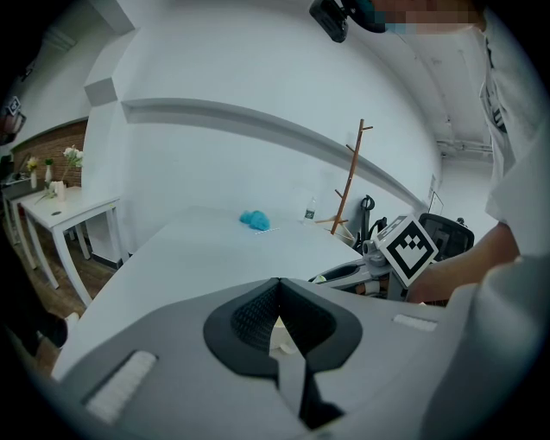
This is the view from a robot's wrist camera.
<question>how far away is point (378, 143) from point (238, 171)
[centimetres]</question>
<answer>140.9 cm</answer>
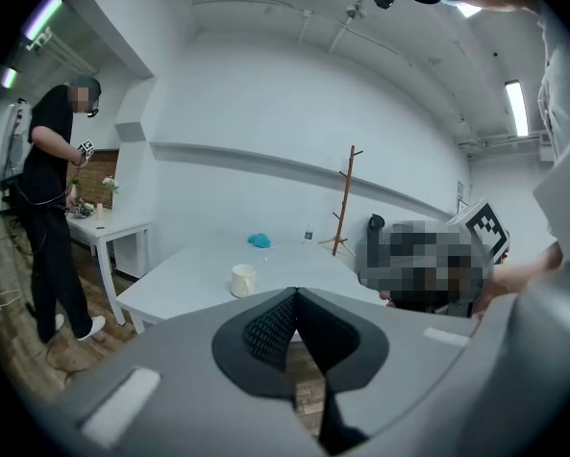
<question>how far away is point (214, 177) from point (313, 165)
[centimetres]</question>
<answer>90.9 cm</answer>
